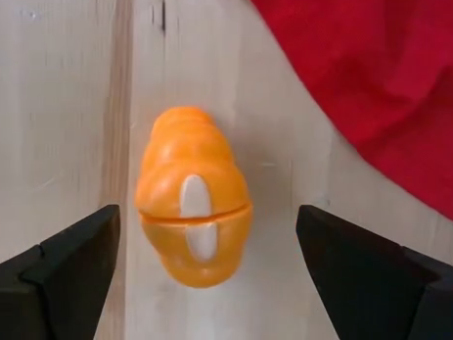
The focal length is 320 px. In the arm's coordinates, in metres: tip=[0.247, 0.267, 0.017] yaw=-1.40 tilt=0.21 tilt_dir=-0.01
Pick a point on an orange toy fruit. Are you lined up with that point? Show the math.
Orange toy fruit: pixel (192, 199)
Where the gripper would land: (216, 222)
Gap right in the picture ≈ -0.008 m
Gap up in the picture ≈ 0.010 m
Picture right, in the arm's axes = (cos(yaw), sin(yaw)) = (cos(-1.40), sin(-1.40)) = (0.170, -0.985)
Picture up, in the arm's axes = (-sin(yaw), cos(yaw)) = (0.985, 0.170)
Move = gap right · picture right + gap up · picture up = -0.008 · (0.170, -0.985) + 0.010 · (0.985, 0.170) = (0.008, 0.010) m
Goal = tip + move = (0.247, 0.267) + (0.008, 0.010) = (0.255, 0.277) m
Distance to move = √(0.008² + 0.010²) = 0.013 m
Lined up (within 0.02 m)? 0.013 < 0.02, so yes
